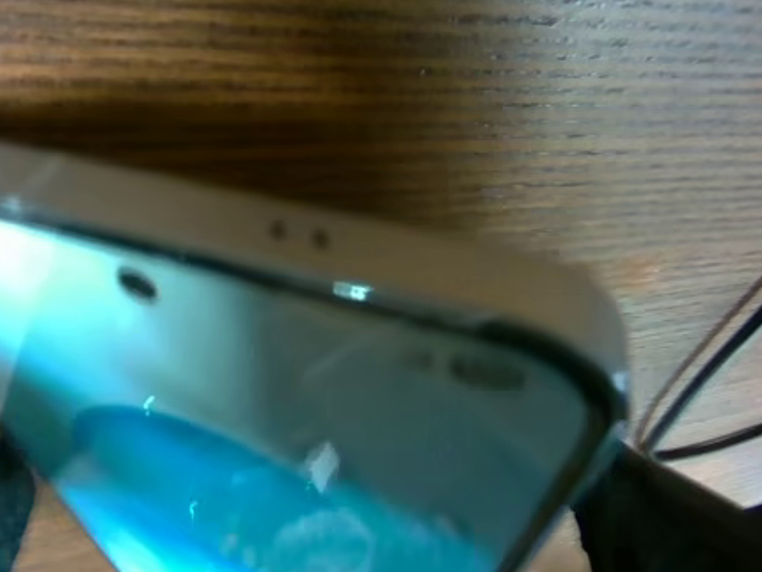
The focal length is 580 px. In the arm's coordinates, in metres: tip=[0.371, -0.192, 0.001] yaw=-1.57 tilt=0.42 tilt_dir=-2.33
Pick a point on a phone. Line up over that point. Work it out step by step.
Phone: pixel (306, 389)
Where the gripper would land: (272, 380)
Error right in the image ≈ -0.001 m
Error up in the image ≈ 0.031 m
Image right, in the arm's axes = (cos(yaw), sin(yaw)) = (cos(-1.57), sin(-1.57)) = (0.001, -1.000)
Image up, in the arm's axes = (-sin(yaw), cos(yaw)) = (1.000, 0.001)
Move = error right * image right + error up * image up = -0.001 * (0.001, -1.000) + 0.031 * (1.000, 0.001) = (0.031, 0.001) m
New position = tip + move = (0.371, -0.192) + (0.031, 0.001) = (0.402, -0.191) m
Distance to move = sqrt(0.031^2 + 0.001^2) = 0.031 m
Lined up already (within 0.02 m)? 0.031 >= 0.02, so no
